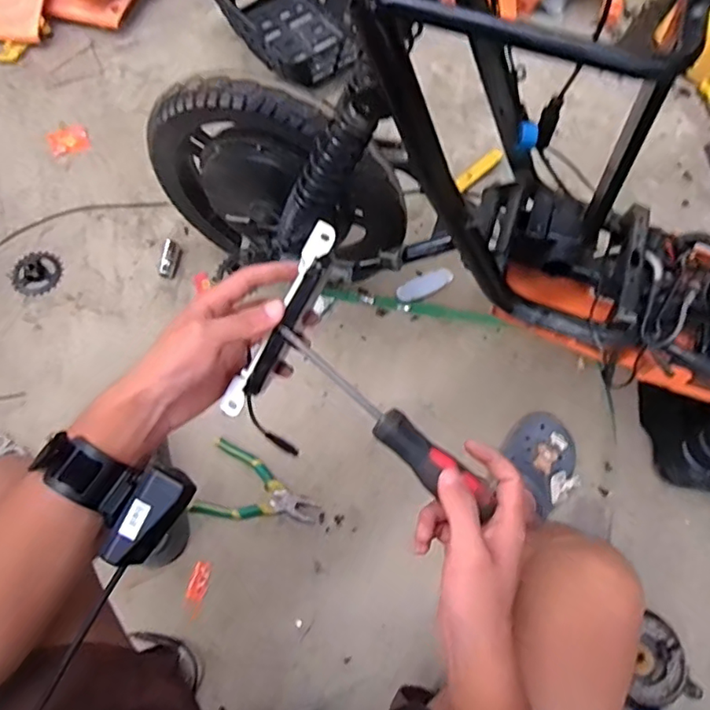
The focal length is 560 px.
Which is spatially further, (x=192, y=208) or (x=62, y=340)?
(x=62, y=340)

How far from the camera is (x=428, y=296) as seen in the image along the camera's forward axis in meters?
1.00

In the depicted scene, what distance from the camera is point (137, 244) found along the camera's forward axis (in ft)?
3.39

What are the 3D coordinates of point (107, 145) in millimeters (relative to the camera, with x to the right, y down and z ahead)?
(-491, -415, 1118)

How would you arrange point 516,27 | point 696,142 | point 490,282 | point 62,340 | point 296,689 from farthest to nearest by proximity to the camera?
1. point 696,142
2. point 62,340
3. point 296,689
4. point 490,282
5. point 516,27

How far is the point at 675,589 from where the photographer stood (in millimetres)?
882

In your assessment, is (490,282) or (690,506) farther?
(690,506)

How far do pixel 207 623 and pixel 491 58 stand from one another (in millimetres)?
838

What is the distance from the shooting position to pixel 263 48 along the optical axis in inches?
43.87

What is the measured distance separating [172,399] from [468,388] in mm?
640

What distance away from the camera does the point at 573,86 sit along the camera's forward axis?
47.37 inches

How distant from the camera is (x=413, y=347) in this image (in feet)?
3.20

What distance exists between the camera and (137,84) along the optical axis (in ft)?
3.86

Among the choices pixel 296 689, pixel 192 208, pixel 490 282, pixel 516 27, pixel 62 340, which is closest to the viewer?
pixel 516 27

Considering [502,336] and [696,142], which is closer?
[502,336]

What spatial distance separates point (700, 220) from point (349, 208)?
729mm

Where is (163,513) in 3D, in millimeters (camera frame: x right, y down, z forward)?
(-129, 107, 384)

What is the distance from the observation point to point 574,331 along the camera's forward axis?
702 mm

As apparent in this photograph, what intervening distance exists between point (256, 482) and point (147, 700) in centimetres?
44.1

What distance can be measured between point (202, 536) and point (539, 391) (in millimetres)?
595

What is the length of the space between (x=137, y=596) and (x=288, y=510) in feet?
0.79

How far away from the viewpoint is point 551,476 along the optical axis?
837mm

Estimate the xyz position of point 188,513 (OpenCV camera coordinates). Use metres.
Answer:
(-0.252, 0.239, 0.860)
